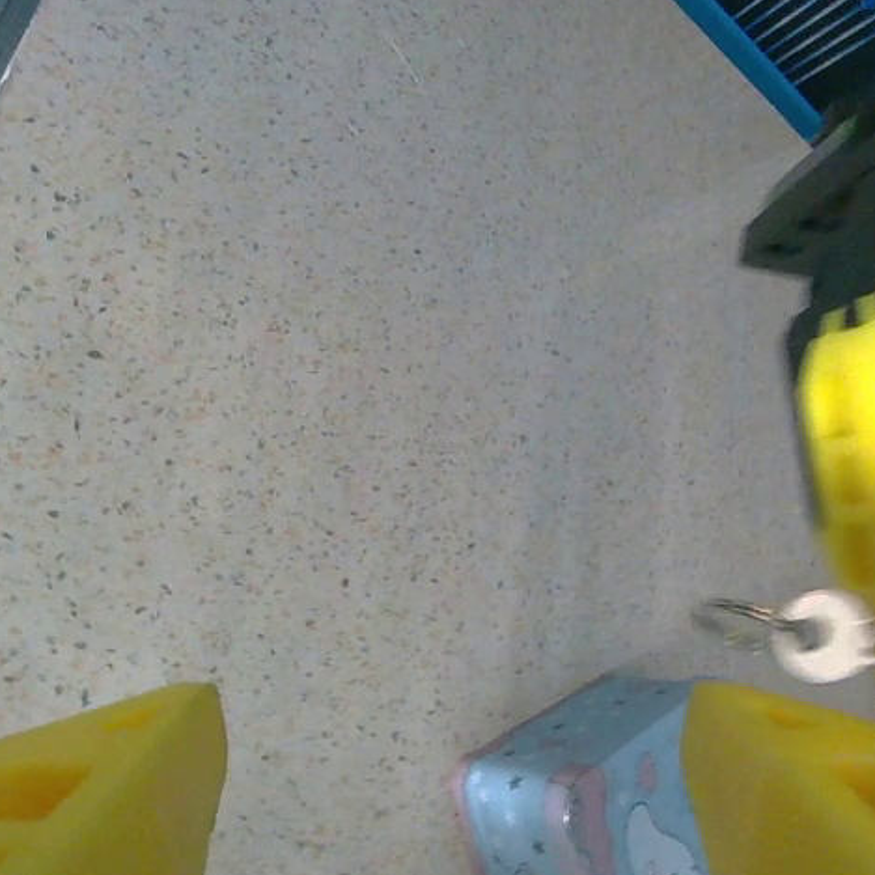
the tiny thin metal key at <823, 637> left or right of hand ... Right
